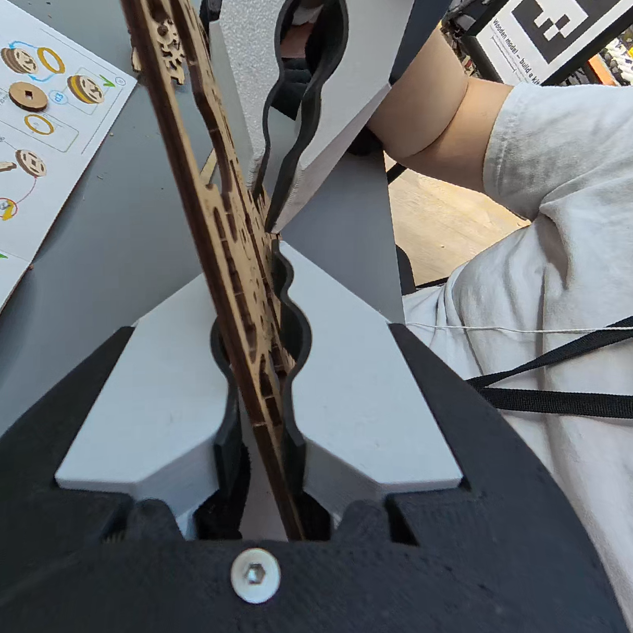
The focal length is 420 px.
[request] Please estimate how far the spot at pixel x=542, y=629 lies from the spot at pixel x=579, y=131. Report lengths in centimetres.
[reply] 40.6
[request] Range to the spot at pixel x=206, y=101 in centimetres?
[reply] 9.4
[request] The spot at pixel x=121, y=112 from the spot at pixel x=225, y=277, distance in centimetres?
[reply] 22.8
